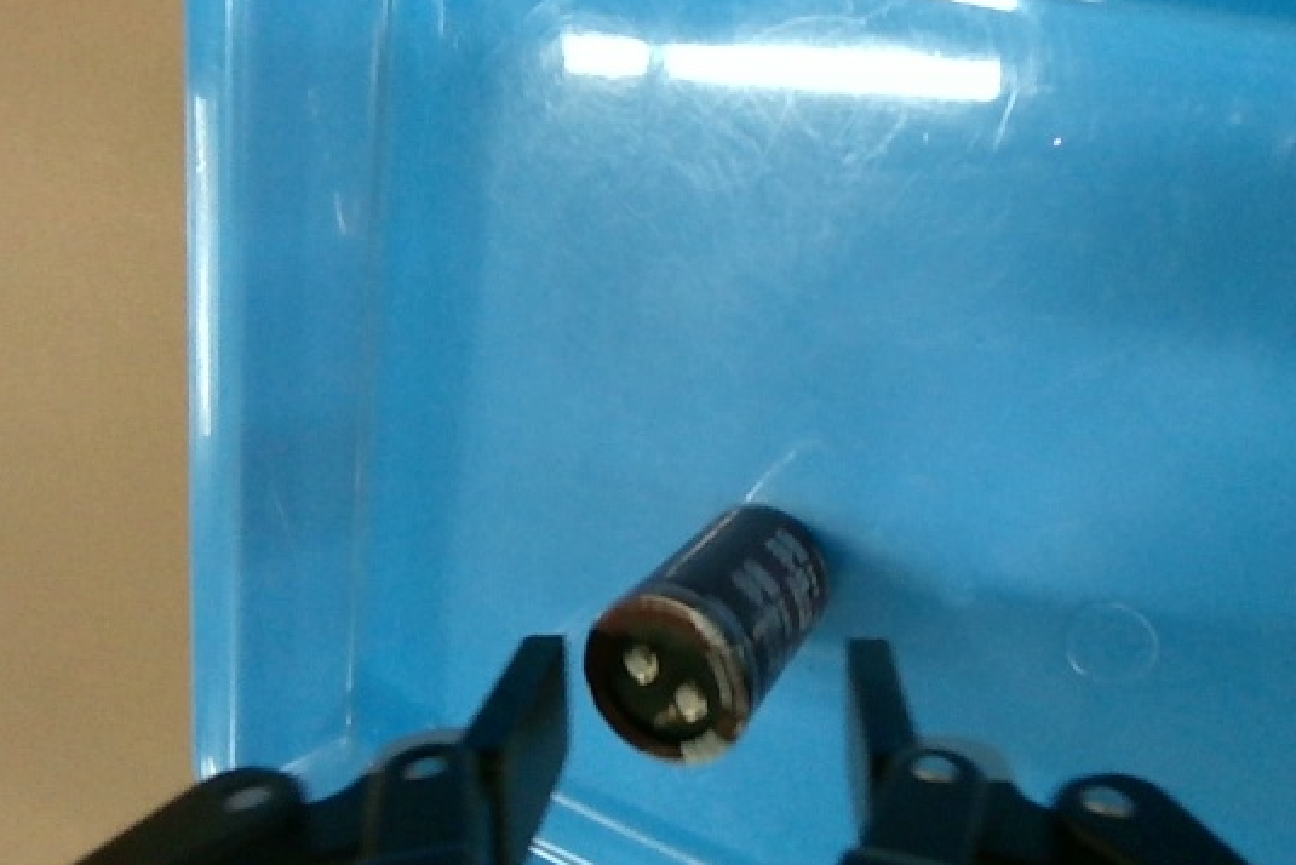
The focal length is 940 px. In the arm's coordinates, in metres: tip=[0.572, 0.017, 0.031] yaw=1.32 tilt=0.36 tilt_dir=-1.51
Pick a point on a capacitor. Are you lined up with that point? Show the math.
Capacitor: pixel (708, 628)
Spot straight below the gripper: (702, 721)
Error right in the picture ≈ 0.007 m
Error up in the picture ≈ 0.024 m
Picture right, in the arm's axes = (cos(yaw), sin(yaw)) = (cos(1.32), sin(1.32)) = (0.248, 0.969)
Picture up, in the arm's axes = (-sin(yaw), cos(yaw)) = (-0.969, 0.248)
Move = error right × picture right + error up × picture up = 0.007 × (0.248, 0.969) + 0.024 × (-0.969, 0.248) = (-0.022, 0.013) m
Target = tip + move = (0.572, 0.017) + (-0.022, 0.013) = (0.550, 0.030) m
Distance to move = √((-0.022)² + 0.013²) = 0.026 m
Lined up (within 0.02 m)? 0.026 ≥ 0.02, so no
